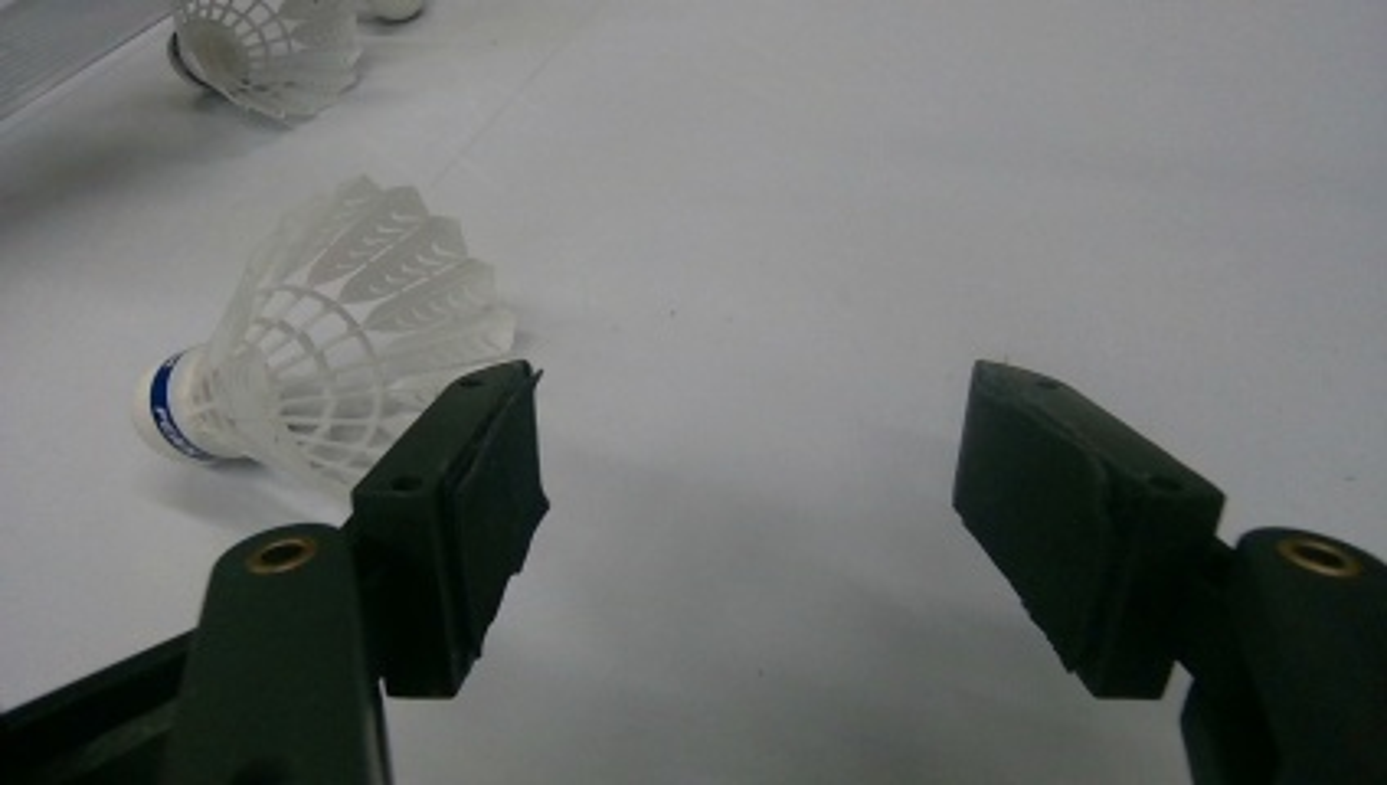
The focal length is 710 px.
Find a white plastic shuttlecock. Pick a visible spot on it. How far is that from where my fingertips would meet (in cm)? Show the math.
Where the fingertips would meet: pixel (747, 447), depth ≈ 11.2 cm
White plastic shuttlecock: pixel (364, 318), depth ≈ 15.1 cm
Forward = object depth - fingertip depth = 15.1 - 11.2 = 3.9 cm
Right of the fingertips ≈ -7.9 cm
Down from the fingertips ≈ -2.4 cm
Distance = √(forward² + right² + down²) = √(3.9² + (-7.9)² + (-2.4)²) = 9.1 cm
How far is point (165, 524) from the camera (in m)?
0.156
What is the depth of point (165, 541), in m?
0.153
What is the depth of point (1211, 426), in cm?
13.1
